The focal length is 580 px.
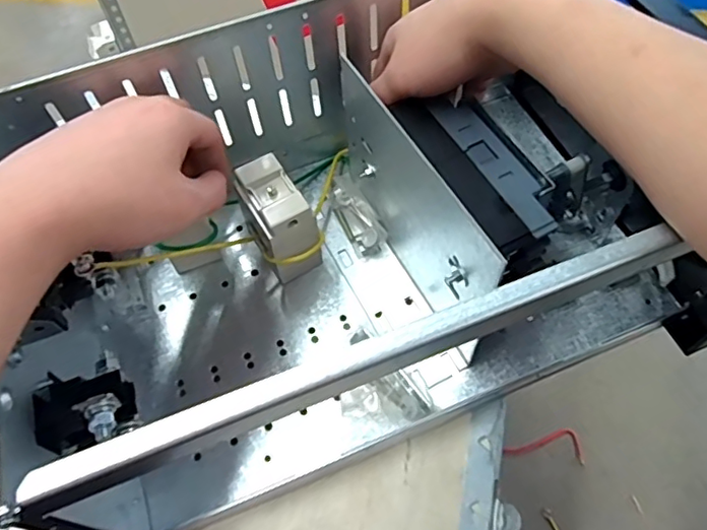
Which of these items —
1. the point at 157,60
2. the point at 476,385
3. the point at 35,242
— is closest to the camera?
the point at 35,242

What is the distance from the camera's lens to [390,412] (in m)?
0.399

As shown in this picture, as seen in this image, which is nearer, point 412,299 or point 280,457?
point 280,457

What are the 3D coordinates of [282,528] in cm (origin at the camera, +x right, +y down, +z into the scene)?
(-4.4, 16.1, 37.7)

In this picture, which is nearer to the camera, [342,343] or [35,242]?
[35,242]

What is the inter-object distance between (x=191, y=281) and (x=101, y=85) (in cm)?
16.4

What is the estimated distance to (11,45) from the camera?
135.3cm

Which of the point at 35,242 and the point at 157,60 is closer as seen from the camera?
the point at 35,242

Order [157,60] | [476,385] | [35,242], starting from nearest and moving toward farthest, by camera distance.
[35,242] < [157,60] < [476,385]

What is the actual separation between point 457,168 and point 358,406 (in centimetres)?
17.3

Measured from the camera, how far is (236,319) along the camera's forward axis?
1.456 feet

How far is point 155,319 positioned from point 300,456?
6.03 inches

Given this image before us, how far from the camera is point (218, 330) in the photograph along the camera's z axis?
440 mm

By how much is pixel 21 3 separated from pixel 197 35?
55.51 inches

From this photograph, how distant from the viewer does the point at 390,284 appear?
449mm

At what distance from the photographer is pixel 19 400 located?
0.948 ft

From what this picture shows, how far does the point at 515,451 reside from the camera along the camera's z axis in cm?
83.3

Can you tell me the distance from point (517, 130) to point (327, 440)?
311 mm

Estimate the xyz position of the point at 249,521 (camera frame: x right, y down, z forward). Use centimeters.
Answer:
(-6.6, 15.9, 38.3)

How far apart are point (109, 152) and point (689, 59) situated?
0.884 feet

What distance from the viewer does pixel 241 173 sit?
40.7 cm

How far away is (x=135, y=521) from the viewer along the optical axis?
0.376 metres

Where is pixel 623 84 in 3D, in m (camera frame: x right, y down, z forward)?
(0.124, -0.084, 0.264)
